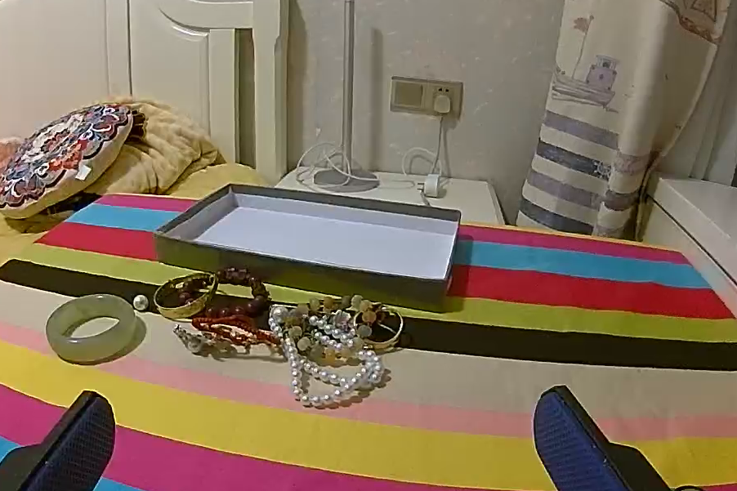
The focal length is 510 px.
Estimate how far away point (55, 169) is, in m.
0.94
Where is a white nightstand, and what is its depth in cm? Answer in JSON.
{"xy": [474, 200], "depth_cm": 111.2}
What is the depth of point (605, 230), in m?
0.69
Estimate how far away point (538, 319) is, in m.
0.42
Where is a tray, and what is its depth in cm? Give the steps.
Pixel: (387, 252)
Opposite edges: (164, 225), (451, 260)
Span in the image = √((451 − 164)² + (260 − 225)²) = 289 px
Actual span ≈ 31.0 cm
Depth = focal length × actual span ÷ span in the image = 510 × 31.0 ÷ 289 = 54.7 cm
